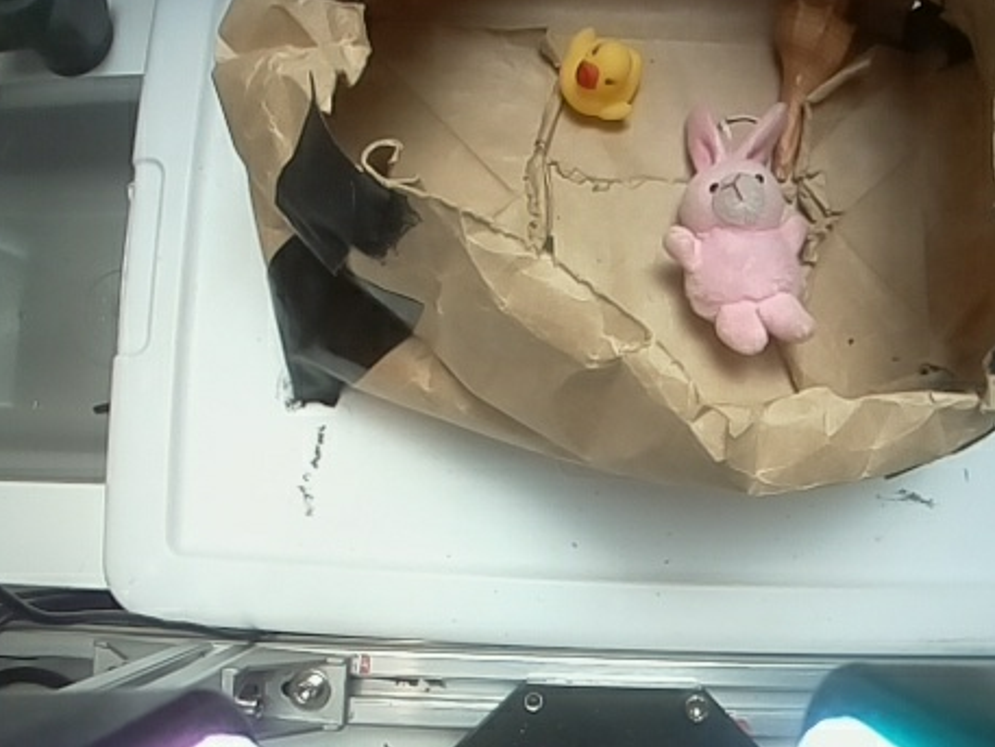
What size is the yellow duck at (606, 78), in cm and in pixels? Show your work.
Real span ≈ 3.2 cm
Edges: (562, 61), (637, 91)
Span in pixels = sqrt((637 - 562)^2 + (91 - 61)^2) = 81 px
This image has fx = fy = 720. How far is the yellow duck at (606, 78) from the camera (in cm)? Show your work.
Distance = focal length * real span / span in pixels = 720 * 3.2 / 81 = 28.4 cm
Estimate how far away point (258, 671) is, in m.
0.285
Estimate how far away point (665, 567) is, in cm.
27.8
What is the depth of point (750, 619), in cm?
27.7
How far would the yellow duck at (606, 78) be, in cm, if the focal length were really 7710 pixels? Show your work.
Distance = focal length * real span / span in pixels = 7710 * 3.2 / 81 = 304.6 cm
